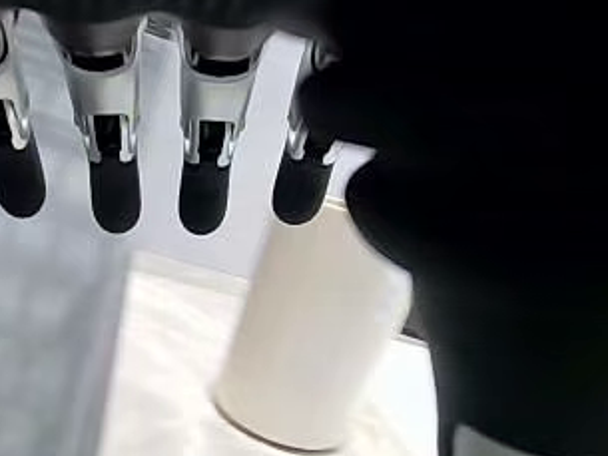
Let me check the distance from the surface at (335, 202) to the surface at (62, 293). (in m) 0.395
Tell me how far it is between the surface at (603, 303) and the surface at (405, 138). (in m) 0.028
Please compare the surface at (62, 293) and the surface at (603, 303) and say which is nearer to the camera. surface at (603, 303)
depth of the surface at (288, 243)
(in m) 0.326
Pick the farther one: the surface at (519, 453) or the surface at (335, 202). surface at (335, 202)
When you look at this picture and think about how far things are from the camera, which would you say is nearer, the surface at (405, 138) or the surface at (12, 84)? surface at (405, 138)
